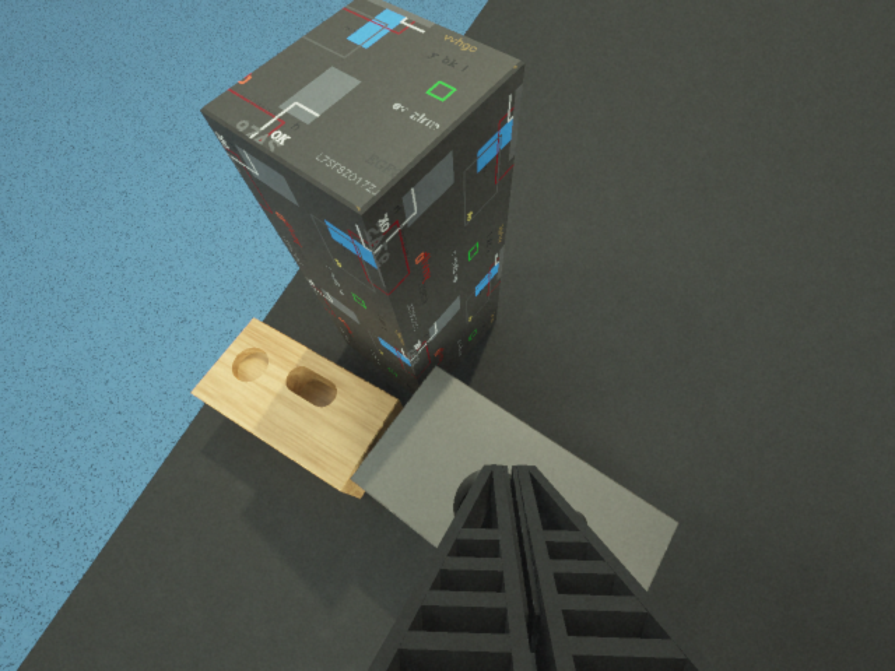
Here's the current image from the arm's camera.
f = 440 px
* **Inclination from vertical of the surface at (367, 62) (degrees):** 90 deg
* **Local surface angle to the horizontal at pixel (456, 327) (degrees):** 90 deg
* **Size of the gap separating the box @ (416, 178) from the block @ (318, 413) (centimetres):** 1 centimetre
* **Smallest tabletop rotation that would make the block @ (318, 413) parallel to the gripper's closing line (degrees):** 29 deg
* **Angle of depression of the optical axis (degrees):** 65 deg
